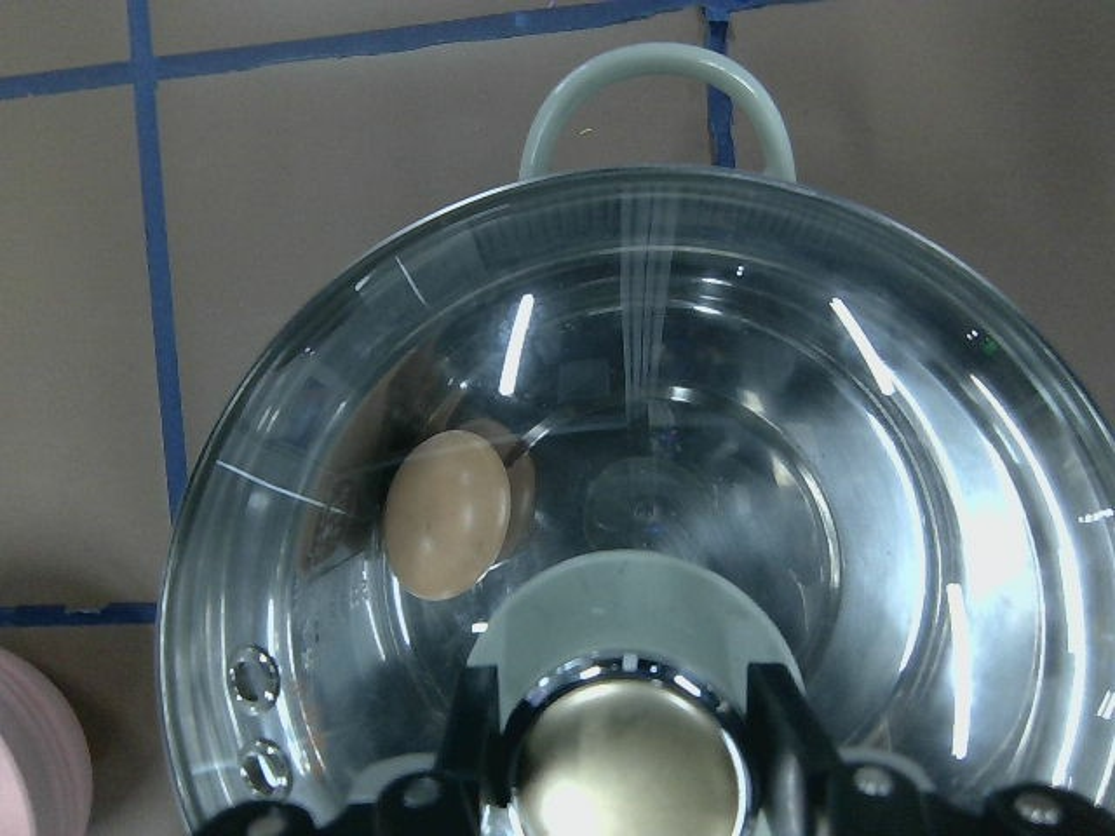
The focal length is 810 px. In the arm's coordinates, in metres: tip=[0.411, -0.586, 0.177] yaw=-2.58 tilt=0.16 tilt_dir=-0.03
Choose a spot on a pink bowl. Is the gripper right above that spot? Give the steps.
Pink bowl: pixel (44, 753)
Where the gripper would land: (622, 715)
Error right in the image ≈ -0.232 m
Error up in the image ≈ -0.068 m
Image right, in the arm's axes = (cos(yaw), sin(yaw)) = (cos(-2.58), sin(-2.58)) = (-0.846, -0.533)
Image up, in the arm's axes = (-sin(yaw), cos(yaw)) = (0.533, -0.846)
Move = error right · image right + error up · image up = -0.232 · (-0.846, -0.533) + (-0.068) · (0.533, -0.846) = (0.160, 0.181) m
New position = tip + move = (0.411, -0.586) + (0.160, 0.181) = (0.571, -0.405) m
Distance to move = √(0.160² + 0.181²) = 0.242 m
Lined up (within 0.02 m)? 0.242 ≥ 0.02, so no
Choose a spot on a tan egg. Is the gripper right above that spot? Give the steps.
Tan egg: pixel (446, 514)
Where the gripper would land: (622, 715)
Error right in the image ≈ -0.064 m
Error up in the image ≈ 0.027 m
Image right, in the arm's axes = (cos(yaw), sin(yaw)) = (cos(-2.58), sin(-2.58)) = (-0.846, -0.533)
Image up, in the arm's axes = (-sin(yaw), cos(yaw)) = (0.533, -0.846)
Move = error right · image right + error up · image up = -0.064 · (-0.846, -0.533) + 0.027 · (0.533, -0.846) = (0.069, 0.011) m
New position = tip + move = (0.411, -0.586) + (0.069, 0.011) = (0.480, -0.575) m
Distance to move = √(0.069² + 0.011²) = 0.070 m
Lined up (within 0.02 m)? 0.070 ≥ 0.02, so no
